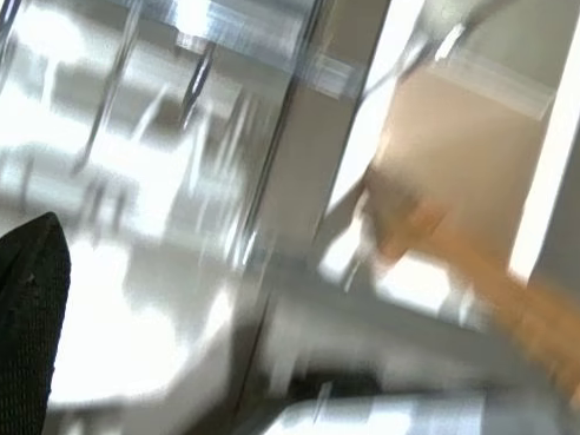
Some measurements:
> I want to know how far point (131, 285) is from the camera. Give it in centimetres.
83.2cm, roughly.
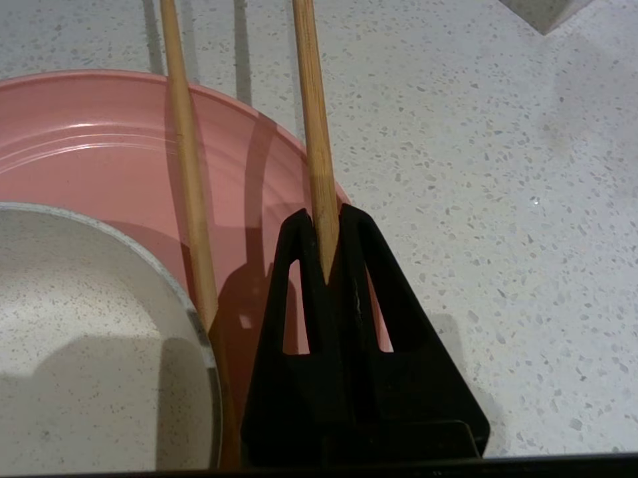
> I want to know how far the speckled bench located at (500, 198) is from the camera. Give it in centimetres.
21.4cm, roughly.
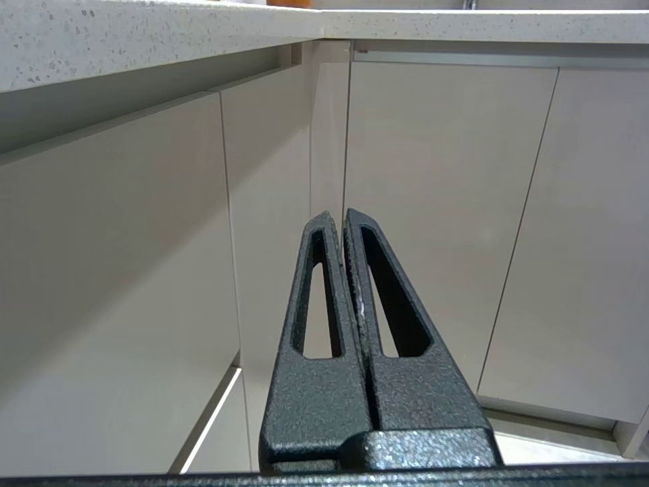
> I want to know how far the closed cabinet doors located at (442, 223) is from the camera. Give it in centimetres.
82.1cm, roughly.
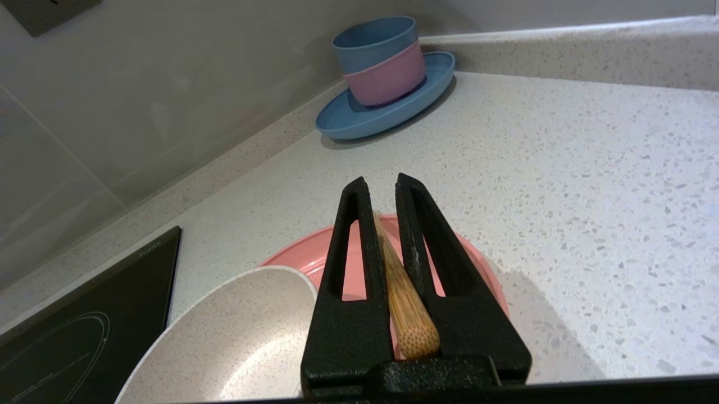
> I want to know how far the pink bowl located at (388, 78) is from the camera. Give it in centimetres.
42.5cm, roughly.
